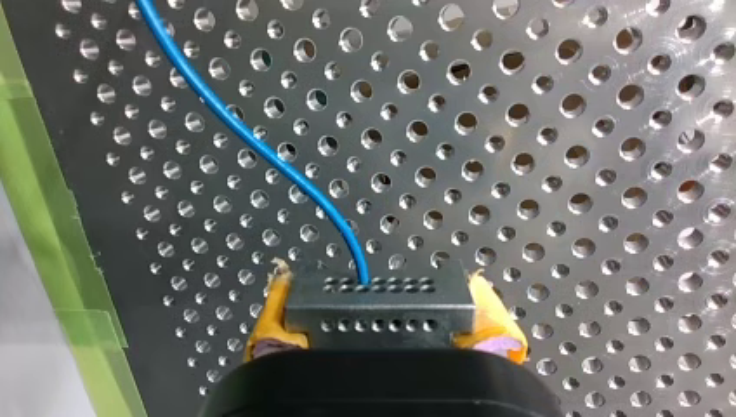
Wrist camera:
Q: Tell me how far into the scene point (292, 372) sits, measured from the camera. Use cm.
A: Around 8 centimetres.
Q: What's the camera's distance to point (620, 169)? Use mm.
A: Around 206 millimetres.
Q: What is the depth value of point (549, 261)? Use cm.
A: Around 23 centimetres.
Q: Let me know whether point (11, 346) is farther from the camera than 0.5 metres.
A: No.
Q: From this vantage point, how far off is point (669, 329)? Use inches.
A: Around 9 inches.
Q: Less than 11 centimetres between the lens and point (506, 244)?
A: No.
